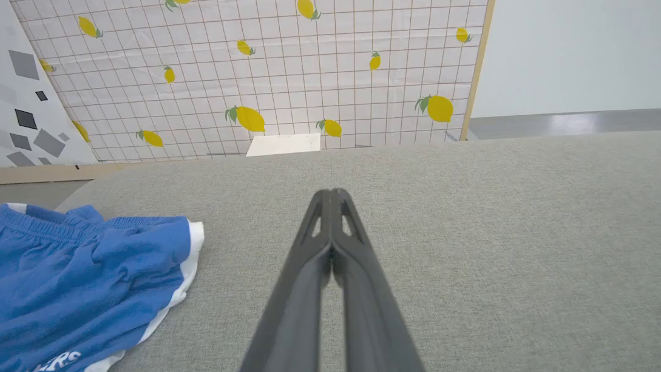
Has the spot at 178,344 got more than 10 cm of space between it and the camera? Yes.
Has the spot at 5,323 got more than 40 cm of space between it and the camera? No.
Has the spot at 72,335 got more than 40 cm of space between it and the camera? No.
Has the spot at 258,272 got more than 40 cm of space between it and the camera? No.
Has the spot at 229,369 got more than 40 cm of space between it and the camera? No.
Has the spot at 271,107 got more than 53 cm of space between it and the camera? Yes.
